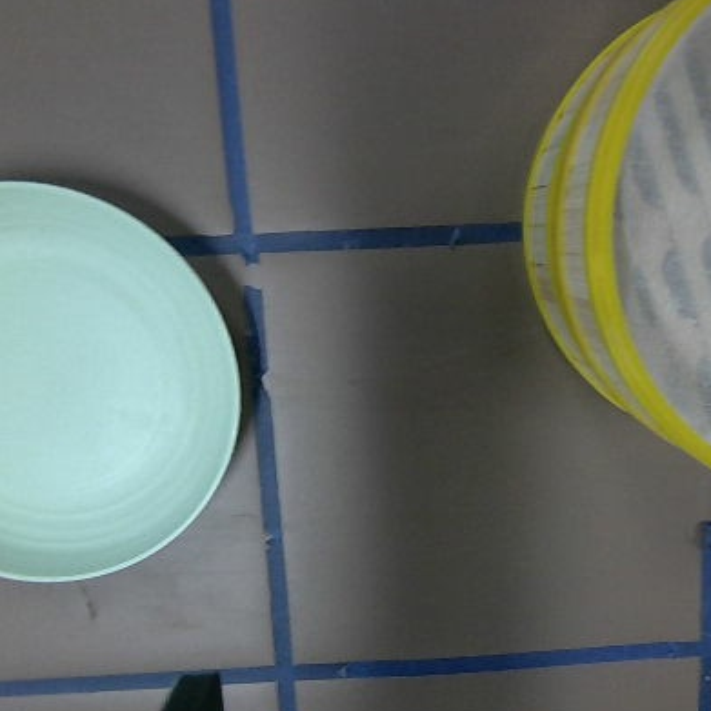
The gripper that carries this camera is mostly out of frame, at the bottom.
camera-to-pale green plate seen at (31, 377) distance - 0.43 m
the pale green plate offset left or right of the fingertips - Left 0.21 m
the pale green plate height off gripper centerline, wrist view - Up 0.03 m
